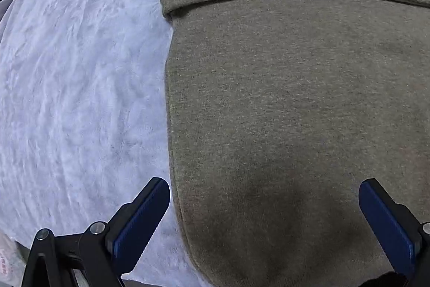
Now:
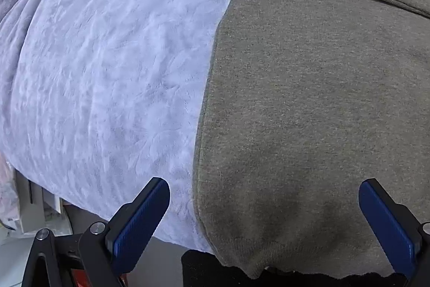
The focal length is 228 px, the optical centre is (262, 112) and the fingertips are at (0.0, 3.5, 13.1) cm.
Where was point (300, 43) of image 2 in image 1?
[257, 67]
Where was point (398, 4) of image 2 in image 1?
out of view
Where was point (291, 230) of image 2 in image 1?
[293, 262]
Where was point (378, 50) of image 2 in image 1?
[346, 54]
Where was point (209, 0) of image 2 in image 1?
[151, 37]
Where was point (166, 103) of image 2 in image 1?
[133, 163]
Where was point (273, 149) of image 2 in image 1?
[254, 192]
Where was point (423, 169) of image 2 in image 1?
[418, 168]
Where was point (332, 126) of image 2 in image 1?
[312, 152]
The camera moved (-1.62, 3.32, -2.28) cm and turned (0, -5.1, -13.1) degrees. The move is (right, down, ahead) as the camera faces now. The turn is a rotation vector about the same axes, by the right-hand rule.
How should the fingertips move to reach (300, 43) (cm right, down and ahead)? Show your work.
Match in image 1: (257, 67)
Lens distortion: too large to triangulate
Estimated depth ≈ 23.2 cm
Right of the camera ≈ 3.9 cm
Down from the camera ≈ -7.3 cm
Offset = (right, down, depth) − fingertips = (3.9, -7.3, 23.2) − (0.0, 3.5, 13.1) = (3.9, -10.8, 10.1) cm
If I closed now, would that point be between the fingertips? no
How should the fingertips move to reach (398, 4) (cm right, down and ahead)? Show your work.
Match in image 1: out of view, so can't triangulate
Estimated depth ≈ 22.6 cm
Right of the camera ≈ 17.1 cm
Down from the camera ≈ -13.7 cm
Offset = (right, down, depth) − fingertips = (17.1, -13.7, 22.6) − (0.0, 3.5, 13.1) = (17.1, -17.2, 9.5) cm
If I closed now, would that point be between the fingertips? no
